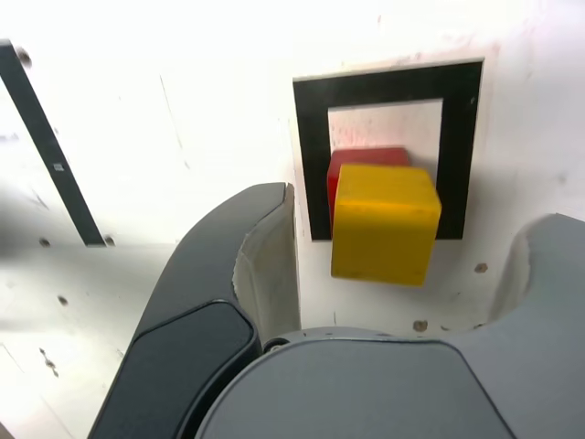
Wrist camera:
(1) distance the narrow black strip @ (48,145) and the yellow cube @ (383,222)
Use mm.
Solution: 239 mm
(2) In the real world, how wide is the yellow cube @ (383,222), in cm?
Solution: 4.0 cm
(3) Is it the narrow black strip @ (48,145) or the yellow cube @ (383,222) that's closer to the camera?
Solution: The yellow cube
